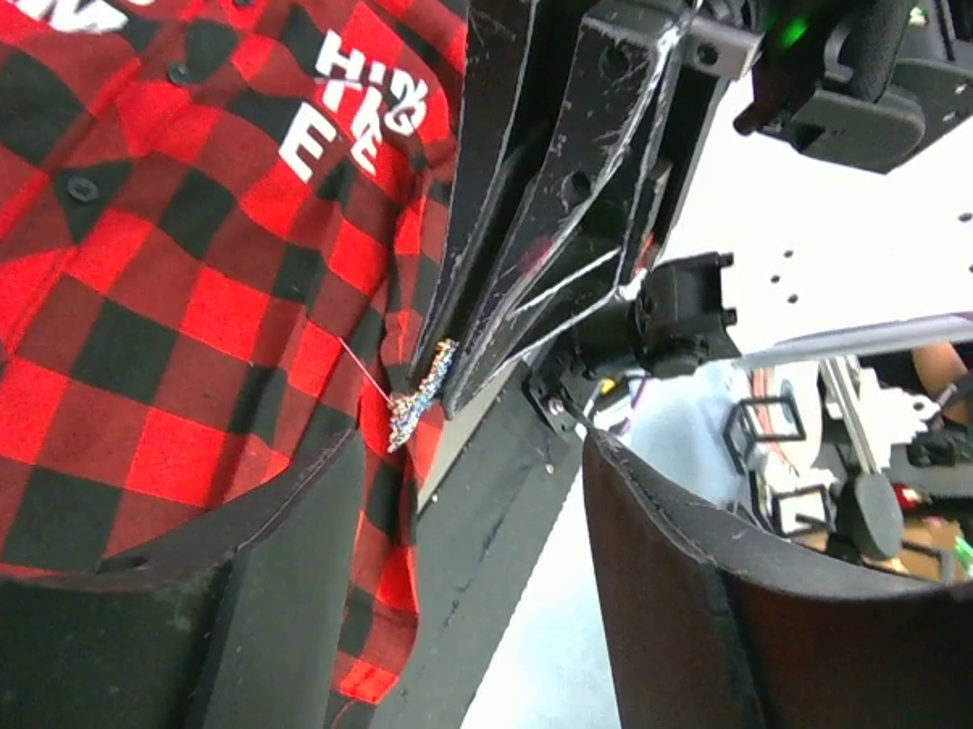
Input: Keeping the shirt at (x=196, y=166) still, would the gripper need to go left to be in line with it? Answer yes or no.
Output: yes
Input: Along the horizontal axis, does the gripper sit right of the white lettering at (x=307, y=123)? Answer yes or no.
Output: yes
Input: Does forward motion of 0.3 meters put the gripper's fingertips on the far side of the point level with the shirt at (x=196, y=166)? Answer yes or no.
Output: yes
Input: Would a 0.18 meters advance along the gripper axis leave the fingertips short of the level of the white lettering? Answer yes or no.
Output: yes
